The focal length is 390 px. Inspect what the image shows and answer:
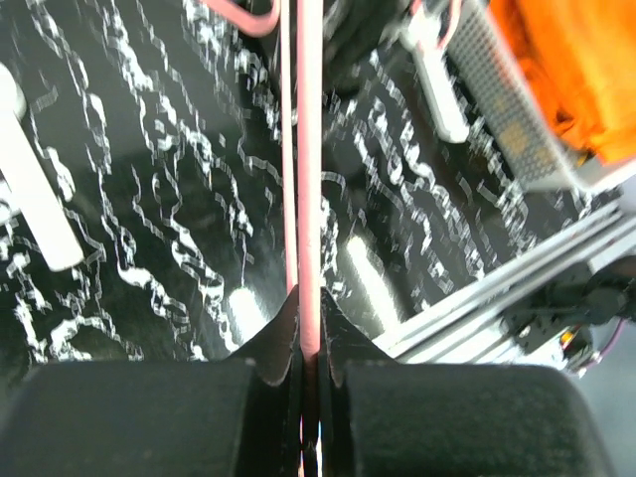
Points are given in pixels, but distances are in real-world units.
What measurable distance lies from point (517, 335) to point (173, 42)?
58.7 cm

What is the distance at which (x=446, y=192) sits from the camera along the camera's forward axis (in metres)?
0.554

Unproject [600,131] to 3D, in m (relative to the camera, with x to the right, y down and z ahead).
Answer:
(0.369, -0.145, 0.503)

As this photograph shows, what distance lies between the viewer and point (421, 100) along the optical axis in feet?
1.880

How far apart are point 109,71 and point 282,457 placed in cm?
48.5

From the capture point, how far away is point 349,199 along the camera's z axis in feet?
1.629

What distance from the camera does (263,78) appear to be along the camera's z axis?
49.0cm

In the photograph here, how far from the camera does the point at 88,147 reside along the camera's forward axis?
40.2 centimetres

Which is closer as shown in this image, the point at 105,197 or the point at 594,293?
the point at 105,197

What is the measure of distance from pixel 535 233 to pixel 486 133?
0.173m

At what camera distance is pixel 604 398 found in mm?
576

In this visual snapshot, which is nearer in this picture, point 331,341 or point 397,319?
point 331,341

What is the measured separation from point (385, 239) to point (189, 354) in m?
0.270

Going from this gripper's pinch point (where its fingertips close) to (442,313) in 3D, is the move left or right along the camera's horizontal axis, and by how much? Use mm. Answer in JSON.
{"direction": "right", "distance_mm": 165}

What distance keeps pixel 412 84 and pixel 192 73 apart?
0.314 m

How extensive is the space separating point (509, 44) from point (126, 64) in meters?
0.490

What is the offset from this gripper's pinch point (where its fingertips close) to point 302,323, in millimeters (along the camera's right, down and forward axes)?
(-2, 1, -52)

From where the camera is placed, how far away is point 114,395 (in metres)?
0.032

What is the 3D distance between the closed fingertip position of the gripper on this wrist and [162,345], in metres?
0.298

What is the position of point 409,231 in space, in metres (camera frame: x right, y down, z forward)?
(0.121, -0.015, 0.519)

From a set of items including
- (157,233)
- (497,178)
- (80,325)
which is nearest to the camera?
(80,325)

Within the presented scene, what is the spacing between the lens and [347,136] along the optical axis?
1.689ft

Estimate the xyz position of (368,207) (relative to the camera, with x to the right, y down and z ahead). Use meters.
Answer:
(0.063, -0.045, 0.504)

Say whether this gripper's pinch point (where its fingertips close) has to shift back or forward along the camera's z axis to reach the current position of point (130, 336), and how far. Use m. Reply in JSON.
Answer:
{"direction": "forward", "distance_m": 0.231}

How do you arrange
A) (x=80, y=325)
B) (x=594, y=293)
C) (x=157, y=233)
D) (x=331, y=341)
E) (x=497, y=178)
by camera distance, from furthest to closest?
(x=497, y=178)
(x=594, y=293)
(x=157, y=233)
(x=80, y=325)
(x=331, y=341)

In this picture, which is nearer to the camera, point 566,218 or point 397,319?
point 397,319

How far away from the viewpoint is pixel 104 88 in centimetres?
41.9
